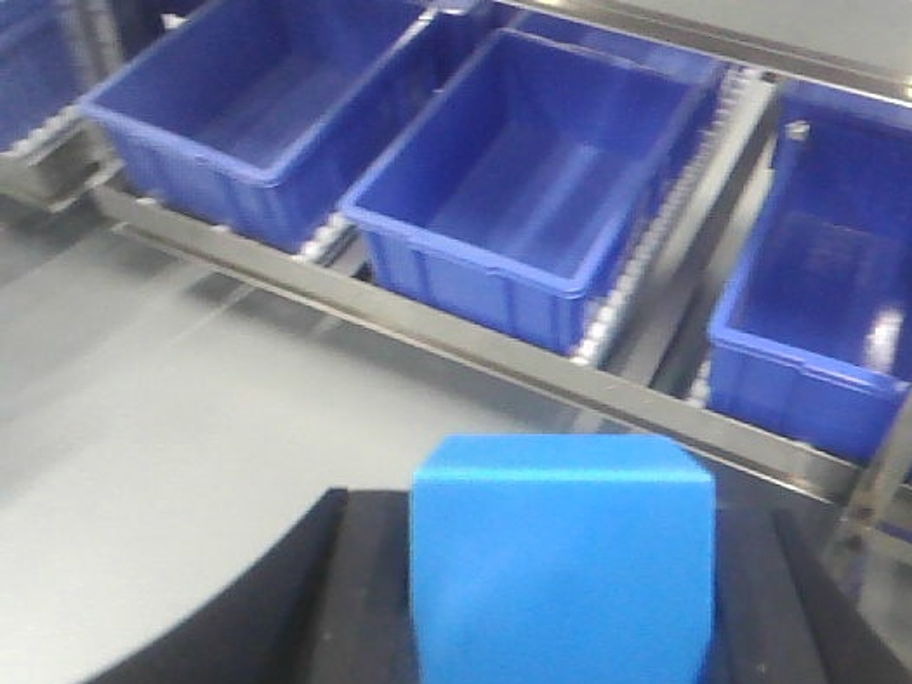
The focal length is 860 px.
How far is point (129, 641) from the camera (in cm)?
107.3
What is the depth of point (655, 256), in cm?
132.5
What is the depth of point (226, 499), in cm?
122.9
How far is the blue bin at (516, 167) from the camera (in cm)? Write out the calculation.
Actual span ~ 35.0 cm
Edge pixels: (426, 113), (634, 238)
Span in pixels = sqrt((634 - 426)**2 + (238 - 113)**2) = 243 px
Depth = focal length * actual span / span in pixels = 860 * 35.0 / 243 = 123.9 cm
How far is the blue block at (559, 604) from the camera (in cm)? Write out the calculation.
Actual span ~ 3.7 cm
Edge pixels: (414, 604), (711, 604)
Span in pixels = 711 - 414 = 297 px
Depth = focal length * actual span / span in pixels = 860 * 3.7 / 297 = 10.7 cm
